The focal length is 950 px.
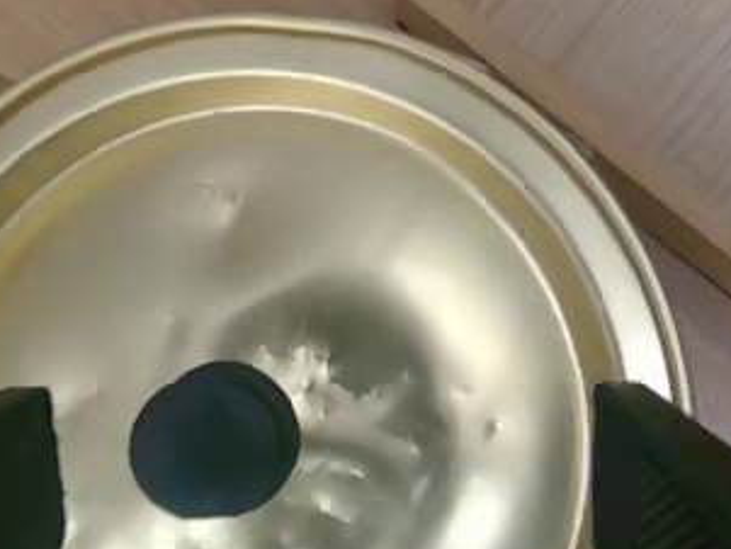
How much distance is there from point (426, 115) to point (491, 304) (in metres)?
0.040

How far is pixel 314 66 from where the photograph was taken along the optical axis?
0.191m

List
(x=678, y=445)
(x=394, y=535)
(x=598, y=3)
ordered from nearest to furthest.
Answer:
(x=678, y=445) < (x=394, y=535) < (x=598, y=3)

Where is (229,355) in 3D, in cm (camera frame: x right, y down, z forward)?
(-2.6, 1.5, 18.5)

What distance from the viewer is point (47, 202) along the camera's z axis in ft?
0.643

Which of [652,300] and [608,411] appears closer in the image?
[608,411]

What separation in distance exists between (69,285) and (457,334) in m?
0.078

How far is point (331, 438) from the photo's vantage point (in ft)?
0.594

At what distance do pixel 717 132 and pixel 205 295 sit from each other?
0.476 feet

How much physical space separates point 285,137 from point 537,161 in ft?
0.168

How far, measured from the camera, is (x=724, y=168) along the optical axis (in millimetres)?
247

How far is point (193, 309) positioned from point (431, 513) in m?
0.060

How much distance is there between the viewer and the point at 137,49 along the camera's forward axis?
0.633 ft

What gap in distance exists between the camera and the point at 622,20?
25.3cm

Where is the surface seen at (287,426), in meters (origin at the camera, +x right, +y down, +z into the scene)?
(-0.014, 0.027, 0.175)

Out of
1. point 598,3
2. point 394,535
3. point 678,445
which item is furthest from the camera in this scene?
point 598,3

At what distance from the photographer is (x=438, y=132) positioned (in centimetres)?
18.8

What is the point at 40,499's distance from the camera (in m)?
0.118

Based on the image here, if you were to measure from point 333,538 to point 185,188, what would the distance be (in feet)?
0.242

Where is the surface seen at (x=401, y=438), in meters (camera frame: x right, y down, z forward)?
(0.007, 0.030, 0.181)

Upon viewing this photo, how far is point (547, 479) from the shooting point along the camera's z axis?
0.590 feet

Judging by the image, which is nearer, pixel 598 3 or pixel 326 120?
pixel 326 120

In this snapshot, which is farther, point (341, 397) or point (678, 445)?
point (341, 397)
